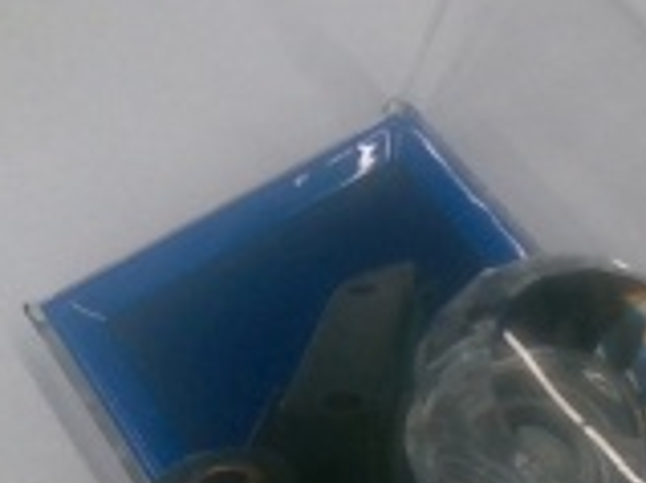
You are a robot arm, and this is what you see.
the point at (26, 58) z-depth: 9.0 inches.
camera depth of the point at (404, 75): 8.6 inches.
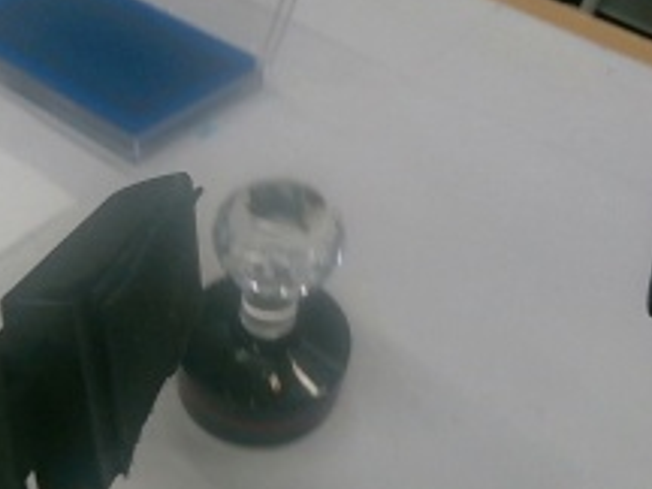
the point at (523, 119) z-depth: 12.8 inches.
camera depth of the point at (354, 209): 10.2 inches.
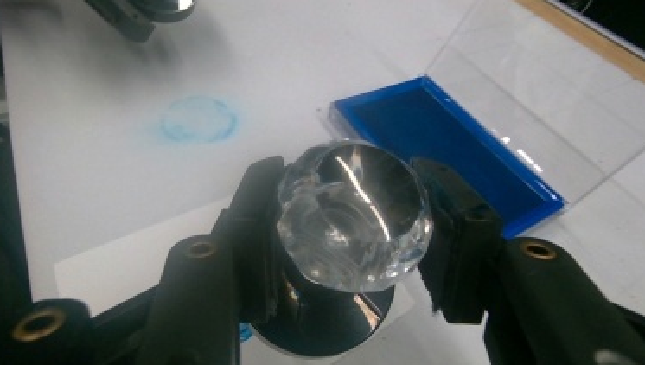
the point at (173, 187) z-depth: 8.4 inches.
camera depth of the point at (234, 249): 3.0 inches.
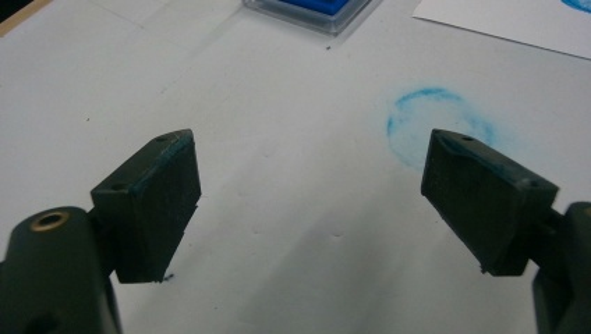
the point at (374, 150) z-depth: 5.7 inches.
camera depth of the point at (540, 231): 2.7 inches.
